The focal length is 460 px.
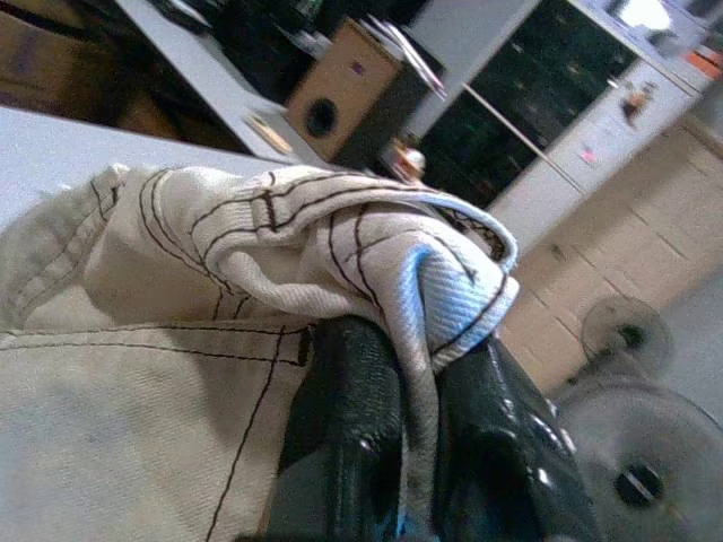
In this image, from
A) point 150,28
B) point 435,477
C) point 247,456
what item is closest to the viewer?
point 435,477

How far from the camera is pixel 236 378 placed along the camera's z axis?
10.3cm

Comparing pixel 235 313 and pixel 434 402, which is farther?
pixel 235 313

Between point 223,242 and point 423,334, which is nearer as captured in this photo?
point 423,334

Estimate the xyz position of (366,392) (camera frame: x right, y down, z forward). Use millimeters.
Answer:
(1, 16, 61)

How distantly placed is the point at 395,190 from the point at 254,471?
62mm

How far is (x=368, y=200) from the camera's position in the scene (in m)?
0.08

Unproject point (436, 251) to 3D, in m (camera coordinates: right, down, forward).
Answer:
(0.011, -0.003, 0.067)

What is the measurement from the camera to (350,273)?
7.5cm

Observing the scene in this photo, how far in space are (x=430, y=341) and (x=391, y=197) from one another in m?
0.03

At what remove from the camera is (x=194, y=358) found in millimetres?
111

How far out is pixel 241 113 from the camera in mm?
960

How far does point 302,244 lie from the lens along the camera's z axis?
0.09m

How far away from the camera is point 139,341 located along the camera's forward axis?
12.0cm

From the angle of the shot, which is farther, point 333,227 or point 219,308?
point 219,308

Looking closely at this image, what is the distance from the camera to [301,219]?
8.7cm

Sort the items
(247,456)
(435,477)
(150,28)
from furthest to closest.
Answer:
1. (150,28)
2. (247,456)
3. (435,477)

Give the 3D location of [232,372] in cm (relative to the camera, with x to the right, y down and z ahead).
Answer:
(-2.9, 2.2, 10.5)

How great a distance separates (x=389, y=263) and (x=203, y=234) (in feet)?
0.16

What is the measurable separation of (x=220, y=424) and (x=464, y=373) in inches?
2.38

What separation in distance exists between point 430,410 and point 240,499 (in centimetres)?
5.1

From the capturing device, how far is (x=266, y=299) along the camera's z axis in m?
0.09

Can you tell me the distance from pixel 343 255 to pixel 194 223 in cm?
4.5
